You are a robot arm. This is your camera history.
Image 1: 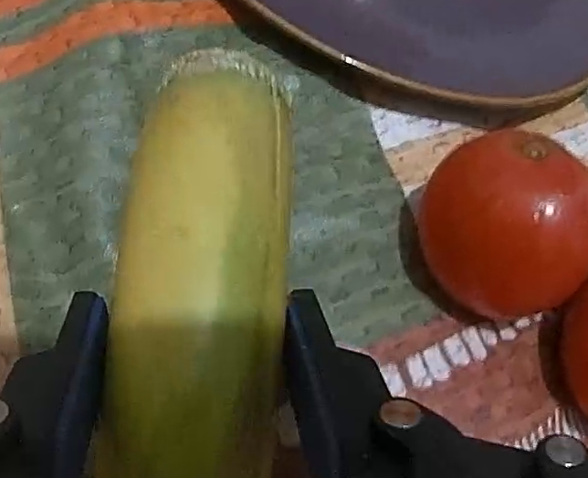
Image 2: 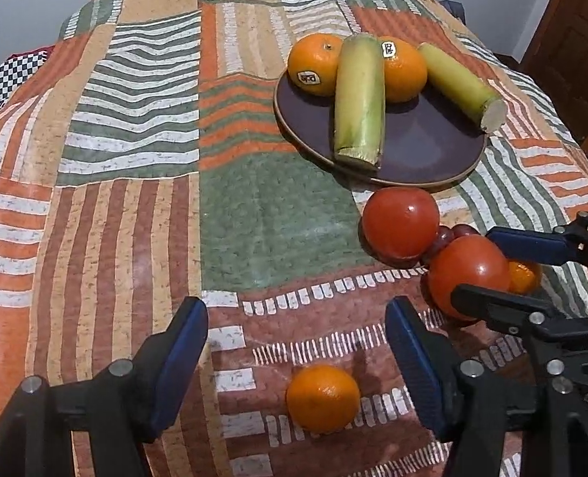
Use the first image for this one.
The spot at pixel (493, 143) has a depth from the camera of 5.0 inches.
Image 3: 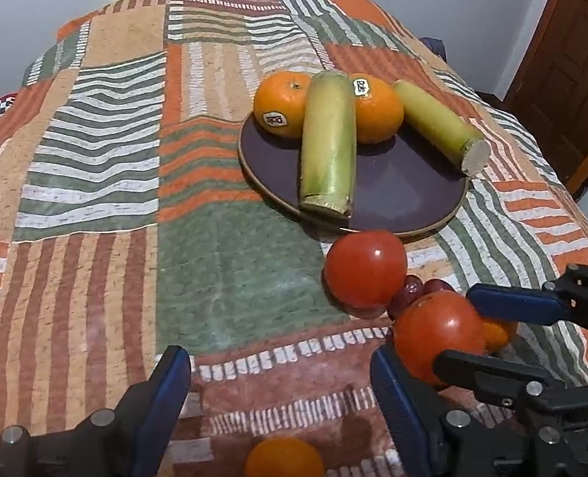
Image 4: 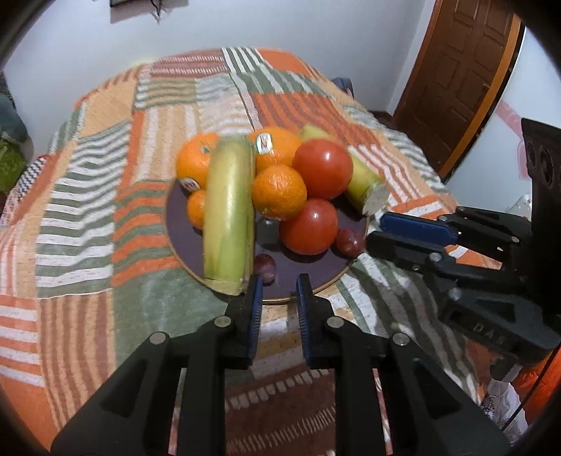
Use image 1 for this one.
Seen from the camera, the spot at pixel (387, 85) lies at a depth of 6.5 inches.
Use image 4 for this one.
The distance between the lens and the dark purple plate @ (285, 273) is 6.5 inches.
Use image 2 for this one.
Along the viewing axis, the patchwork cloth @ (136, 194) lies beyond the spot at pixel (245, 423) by 2.9 inches.
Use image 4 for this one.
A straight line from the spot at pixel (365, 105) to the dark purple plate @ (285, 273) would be 81.7 inches long.
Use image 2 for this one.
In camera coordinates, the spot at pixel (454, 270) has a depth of 6.4 inches.
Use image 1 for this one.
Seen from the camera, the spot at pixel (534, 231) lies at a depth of 4.7 inches.
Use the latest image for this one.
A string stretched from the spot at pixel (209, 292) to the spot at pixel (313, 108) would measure 13.3 inches.
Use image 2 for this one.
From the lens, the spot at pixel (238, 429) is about 5.6 inches away.
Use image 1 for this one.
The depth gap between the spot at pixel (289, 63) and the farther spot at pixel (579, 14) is 1.2 inches.
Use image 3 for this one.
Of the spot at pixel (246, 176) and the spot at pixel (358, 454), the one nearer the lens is the spot at pixel (358, 454).
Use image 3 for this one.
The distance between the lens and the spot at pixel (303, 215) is 8.5 inches.
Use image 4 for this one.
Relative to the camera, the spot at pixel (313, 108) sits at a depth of 13.3 inches.
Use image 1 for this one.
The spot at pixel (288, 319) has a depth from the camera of 4.3 inches.
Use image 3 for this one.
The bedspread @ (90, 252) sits 7.7 inches from the camera.
